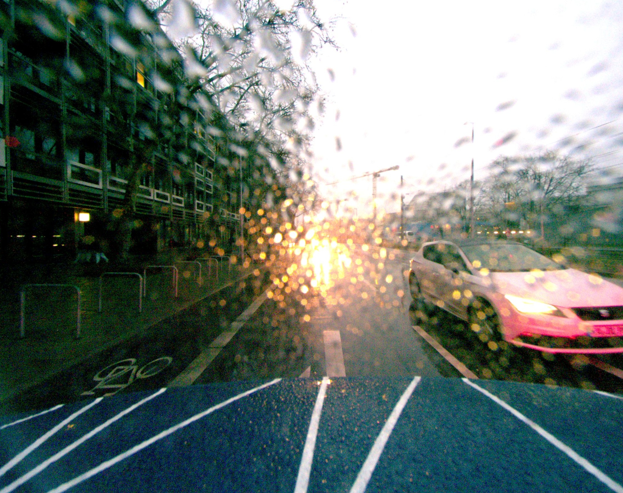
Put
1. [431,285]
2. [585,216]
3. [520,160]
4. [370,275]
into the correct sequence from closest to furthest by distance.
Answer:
1. [431,285]
2. [370,275]
3. [585,216]
4. [520,160]

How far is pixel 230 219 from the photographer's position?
4081 cm

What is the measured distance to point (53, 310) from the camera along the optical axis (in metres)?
6.86

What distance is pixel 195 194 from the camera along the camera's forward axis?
29.1 meters

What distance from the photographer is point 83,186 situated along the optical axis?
1534 cm

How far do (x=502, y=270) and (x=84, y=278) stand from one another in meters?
14.2

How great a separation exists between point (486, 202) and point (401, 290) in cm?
5894

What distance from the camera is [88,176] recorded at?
56.0ft

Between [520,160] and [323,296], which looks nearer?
[323,296]

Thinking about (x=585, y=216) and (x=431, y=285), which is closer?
(x=431, y=285)

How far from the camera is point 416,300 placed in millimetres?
5924

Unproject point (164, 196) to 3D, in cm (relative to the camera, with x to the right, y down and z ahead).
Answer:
(-1321, -450, 2537)

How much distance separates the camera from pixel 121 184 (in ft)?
66.3

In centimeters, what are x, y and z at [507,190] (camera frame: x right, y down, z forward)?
(4058, -1159, 5344)

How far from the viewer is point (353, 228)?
235ft

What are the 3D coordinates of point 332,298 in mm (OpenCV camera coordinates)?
(622, 1432, 7551)

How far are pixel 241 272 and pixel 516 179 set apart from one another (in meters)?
60.4

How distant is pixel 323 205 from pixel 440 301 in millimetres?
57272

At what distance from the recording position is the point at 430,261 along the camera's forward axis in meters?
5.51

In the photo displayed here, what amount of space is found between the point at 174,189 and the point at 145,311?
950 inches

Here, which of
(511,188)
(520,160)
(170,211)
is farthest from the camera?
(520,160)

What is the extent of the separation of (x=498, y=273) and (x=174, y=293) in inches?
345
